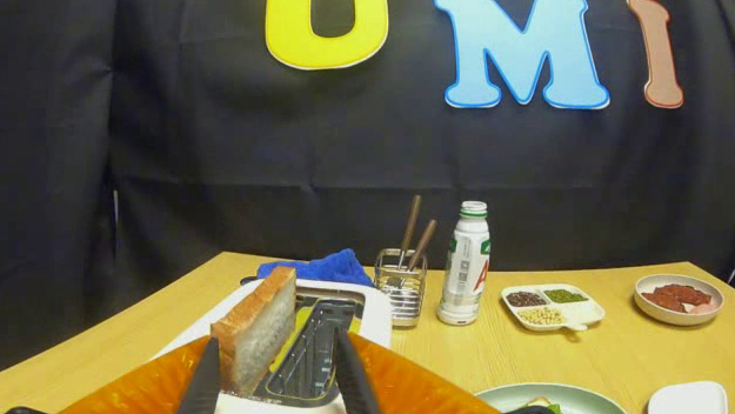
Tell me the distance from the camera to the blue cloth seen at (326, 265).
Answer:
About 59.5 cm
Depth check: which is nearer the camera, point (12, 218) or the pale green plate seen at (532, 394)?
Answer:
The pale green plate seen at (532, 394)
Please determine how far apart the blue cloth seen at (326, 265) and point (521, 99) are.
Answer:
About 53.0 cm
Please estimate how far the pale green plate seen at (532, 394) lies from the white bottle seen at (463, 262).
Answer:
About 24.2 cm
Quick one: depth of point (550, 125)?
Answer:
About 71.3 cm
